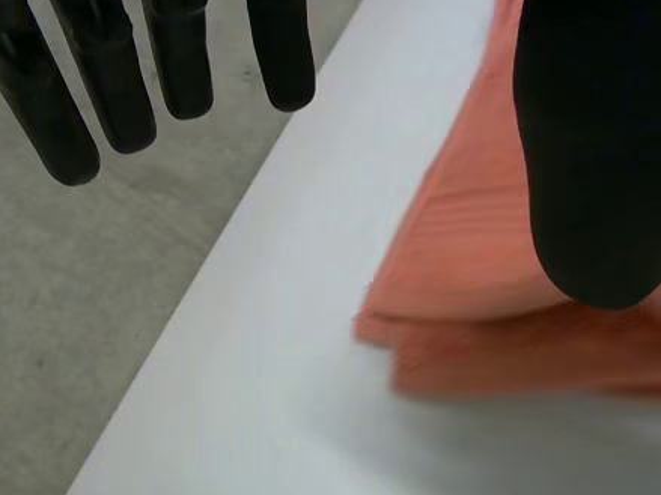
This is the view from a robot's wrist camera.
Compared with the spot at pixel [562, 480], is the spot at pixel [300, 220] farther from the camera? Yes.
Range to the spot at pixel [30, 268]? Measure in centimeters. 61.1 centimeters.
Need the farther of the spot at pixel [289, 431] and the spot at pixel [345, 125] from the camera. The spot at pixel [345, 125].
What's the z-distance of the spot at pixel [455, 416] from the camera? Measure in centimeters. 27.4 centimeters.
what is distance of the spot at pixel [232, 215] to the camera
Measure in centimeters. 72.6 centimeters.
